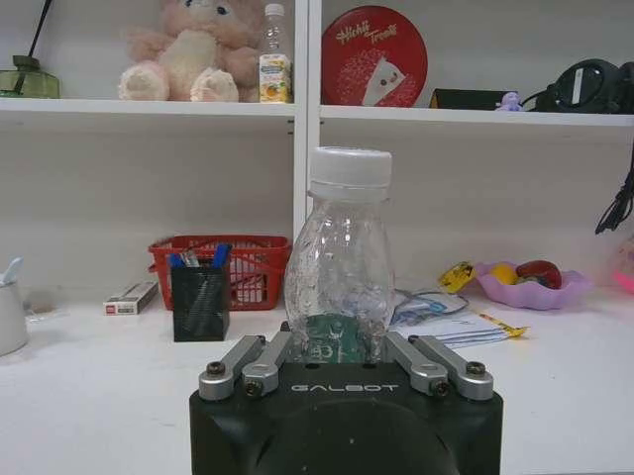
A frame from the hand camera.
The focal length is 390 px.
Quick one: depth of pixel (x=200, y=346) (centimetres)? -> About 51.3 centimetres.
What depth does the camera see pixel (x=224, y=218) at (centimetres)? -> About 78.8 centimetres.
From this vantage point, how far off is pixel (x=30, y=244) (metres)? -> About 0.770 metres.
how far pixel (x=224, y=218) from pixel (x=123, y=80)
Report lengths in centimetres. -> About 31.1 centimetres.
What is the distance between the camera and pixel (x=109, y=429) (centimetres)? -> About 33.9 centimetres.
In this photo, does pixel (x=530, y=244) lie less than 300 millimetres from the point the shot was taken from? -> No.
